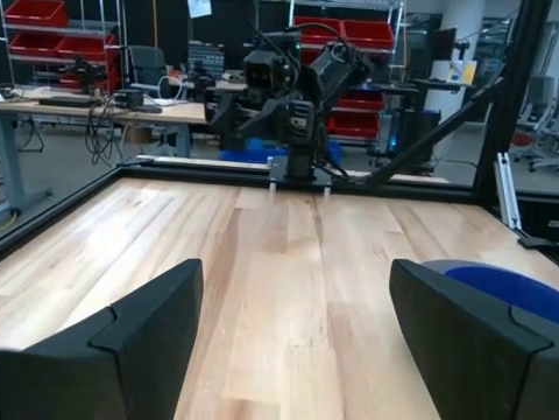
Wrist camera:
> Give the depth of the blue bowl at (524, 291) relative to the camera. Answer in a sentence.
The depth is 0.36 metres.
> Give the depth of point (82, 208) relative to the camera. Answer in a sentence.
The depth is 0.62 metres.
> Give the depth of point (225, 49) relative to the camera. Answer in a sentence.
The depth is 4.69 metres.
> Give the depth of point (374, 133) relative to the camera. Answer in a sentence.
The depth is 4.92 metres.
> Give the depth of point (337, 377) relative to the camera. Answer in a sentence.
The depth is 0.32 metres.
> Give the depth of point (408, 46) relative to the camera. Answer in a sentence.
The depth is 4.24 metres.
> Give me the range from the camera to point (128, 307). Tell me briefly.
About 0.07 metres from the camera.
